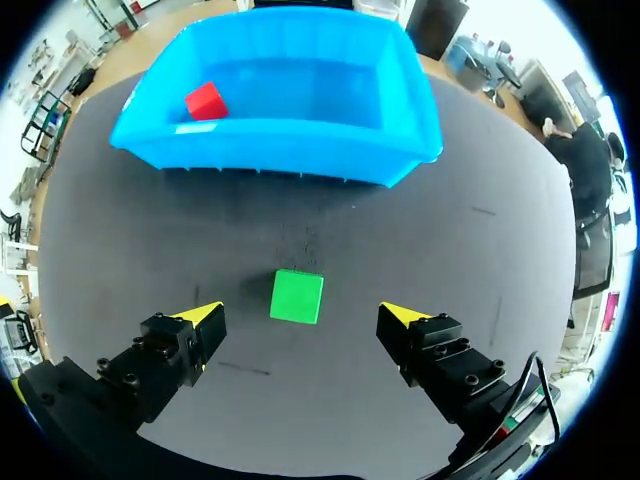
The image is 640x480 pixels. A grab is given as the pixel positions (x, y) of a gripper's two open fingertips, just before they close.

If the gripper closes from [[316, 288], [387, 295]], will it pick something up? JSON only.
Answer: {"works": false, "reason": "finger_hits_object"}

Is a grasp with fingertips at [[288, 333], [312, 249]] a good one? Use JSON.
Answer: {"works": true}

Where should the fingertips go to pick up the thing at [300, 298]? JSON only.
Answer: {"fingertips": [[262, 285], [334, 298]]}

